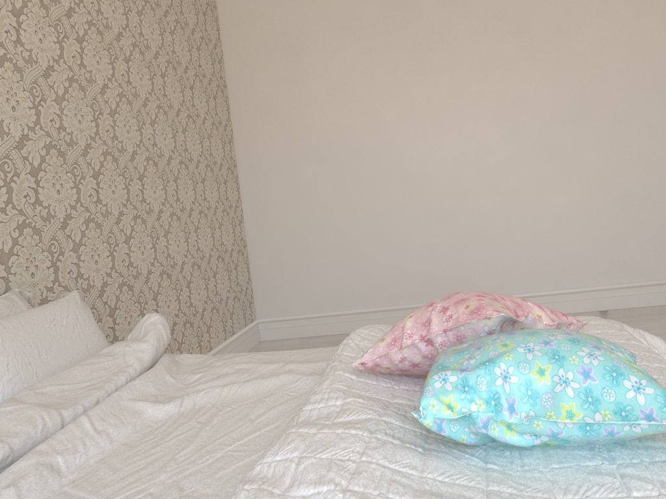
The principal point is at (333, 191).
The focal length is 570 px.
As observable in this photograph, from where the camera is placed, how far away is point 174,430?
1140mm

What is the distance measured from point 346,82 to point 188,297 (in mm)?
1833

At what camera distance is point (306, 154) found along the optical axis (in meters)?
4.05

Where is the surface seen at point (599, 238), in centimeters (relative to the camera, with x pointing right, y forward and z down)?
(172, 370, 30)

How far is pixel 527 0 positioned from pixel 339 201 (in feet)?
5.99

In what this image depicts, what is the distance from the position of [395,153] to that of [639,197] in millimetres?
1579

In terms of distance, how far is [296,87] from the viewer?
4.07m

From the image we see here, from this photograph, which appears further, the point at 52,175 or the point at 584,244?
the point at 584,244

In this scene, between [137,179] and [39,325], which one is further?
[137,179]

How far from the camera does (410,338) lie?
3.72 ft

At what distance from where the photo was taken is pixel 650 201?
365cm

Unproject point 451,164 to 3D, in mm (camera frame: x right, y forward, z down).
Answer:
(796, 3870, -187)

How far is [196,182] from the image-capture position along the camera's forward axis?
3396 mm

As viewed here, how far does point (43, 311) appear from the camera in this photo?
1.59 m

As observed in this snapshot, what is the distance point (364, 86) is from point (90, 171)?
212cm

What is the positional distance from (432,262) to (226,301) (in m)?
1.39

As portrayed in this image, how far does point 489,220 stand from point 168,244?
2084 millimetres

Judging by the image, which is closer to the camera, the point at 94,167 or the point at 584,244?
the point at 94,167

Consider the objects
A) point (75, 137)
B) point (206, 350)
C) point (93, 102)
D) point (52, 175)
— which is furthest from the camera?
point (206, 350)

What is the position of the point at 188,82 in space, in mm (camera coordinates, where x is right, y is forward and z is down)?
(-876, 3490, -667)

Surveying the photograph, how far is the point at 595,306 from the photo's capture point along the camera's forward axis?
3.69 meters

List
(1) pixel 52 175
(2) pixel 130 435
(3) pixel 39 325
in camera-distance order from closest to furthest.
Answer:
(2) pixel 130 435, (3) pixel 39 325, (1) pixel 52 175

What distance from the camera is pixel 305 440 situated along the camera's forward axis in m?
0.82
